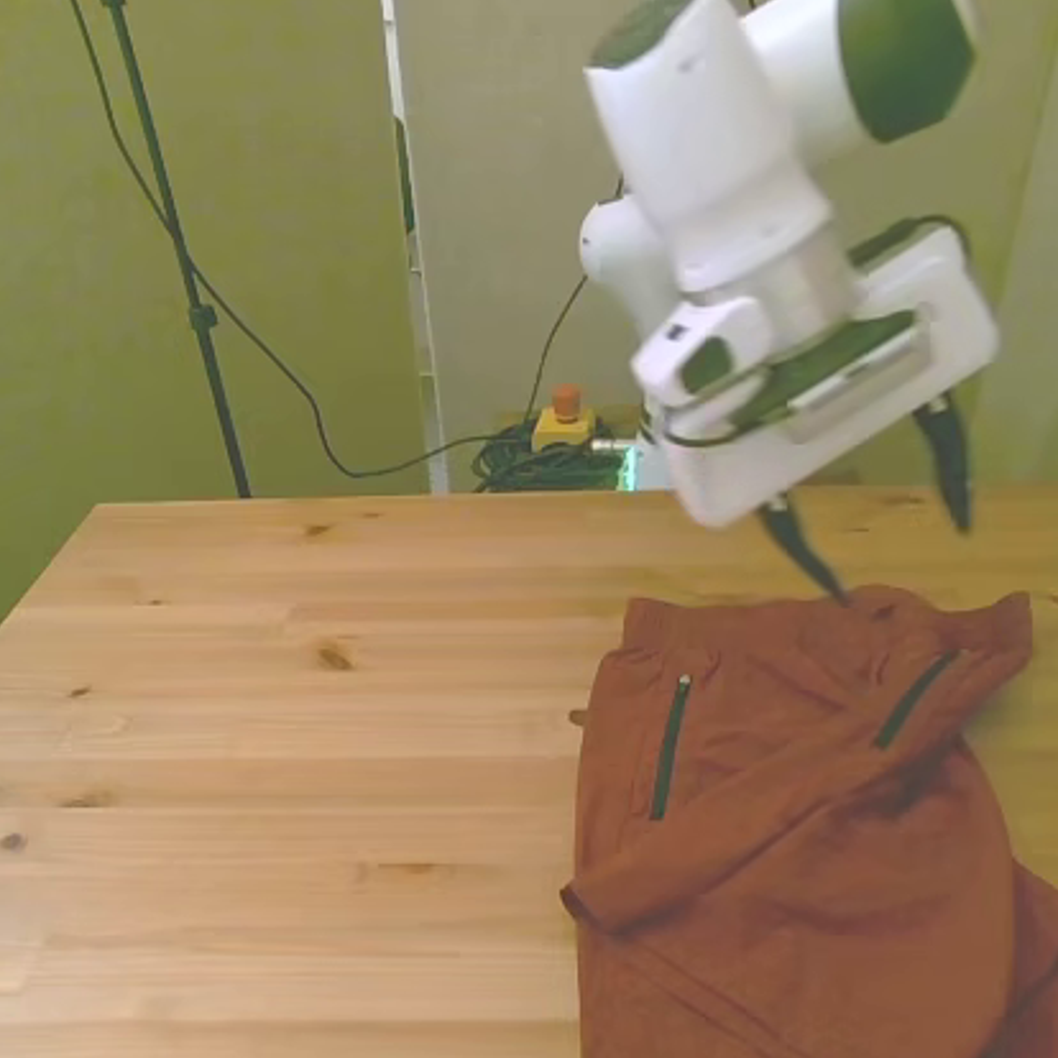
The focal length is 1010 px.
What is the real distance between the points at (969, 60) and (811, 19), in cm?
8.3
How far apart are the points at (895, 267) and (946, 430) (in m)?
0.10
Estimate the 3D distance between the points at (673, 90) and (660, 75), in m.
0.009
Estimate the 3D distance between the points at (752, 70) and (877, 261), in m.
0.13
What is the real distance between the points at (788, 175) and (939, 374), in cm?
14.8
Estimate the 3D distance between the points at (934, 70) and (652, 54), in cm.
14.9
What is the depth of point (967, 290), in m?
0.55
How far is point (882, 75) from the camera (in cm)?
51.1
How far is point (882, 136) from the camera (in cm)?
54.4
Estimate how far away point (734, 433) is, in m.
0.57
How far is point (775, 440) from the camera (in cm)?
57.0
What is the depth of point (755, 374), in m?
0.55
